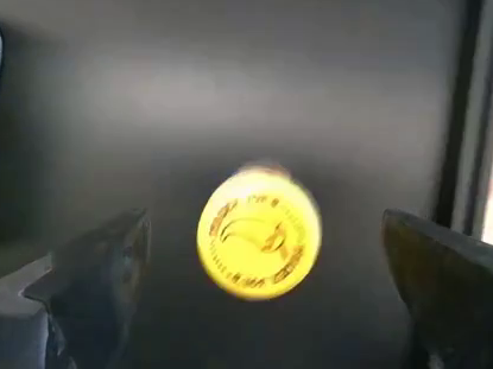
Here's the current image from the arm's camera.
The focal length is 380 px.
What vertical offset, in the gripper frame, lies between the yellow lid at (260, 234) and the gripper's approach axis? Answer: 2.3 cm down
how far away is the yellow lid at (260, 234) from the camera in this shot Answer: About 14.7 cm
